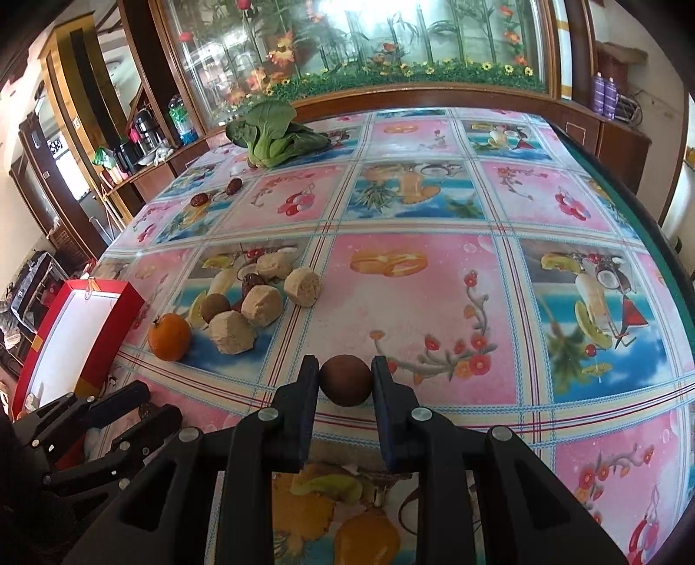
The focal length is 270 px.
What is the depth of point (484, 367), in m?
0.123
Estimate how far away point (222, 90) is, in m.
0.987
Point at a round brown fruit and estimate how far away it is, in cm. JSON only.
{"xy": [346, 380], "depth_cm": 10.9}
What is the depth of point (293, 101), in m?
0.997
